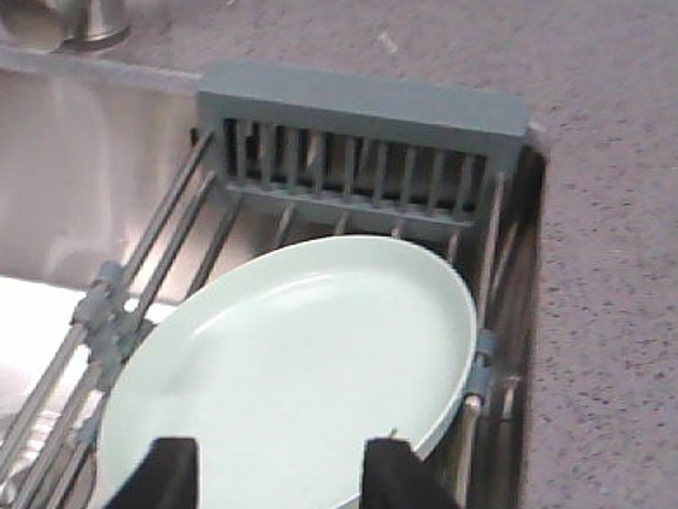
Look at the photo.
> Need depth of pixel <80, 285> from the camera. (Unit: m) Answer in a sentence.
From the viewpoint of this photo, pixel <80, 285> is 0.628 m away.
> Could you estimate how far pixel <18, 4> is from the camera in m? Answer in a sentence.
Pixel <18, 4> has a depth from the camera of 0.457 m.
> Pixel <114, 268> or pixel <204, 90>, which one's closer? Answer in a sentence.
Depth-wise, of pixel <204, 90> and pixel <114, 268>, the nearer is pixel <114, 268>.
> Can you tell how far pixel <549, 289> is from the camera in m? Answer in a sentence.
Pixel <549, 289> appears at a camera distance of 0.380 m.
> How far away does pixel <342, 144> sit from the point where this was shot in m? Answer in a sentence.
Pixel <342, 144> has a depth from the camera of 0.495 m.
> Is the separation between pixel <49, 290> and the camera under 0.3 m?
no
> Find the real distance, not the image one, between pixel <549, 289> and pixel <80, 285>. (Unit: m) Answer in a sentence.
Pixel <549, 289> and pixel <80, 285> sit about 0.377 m from each other.
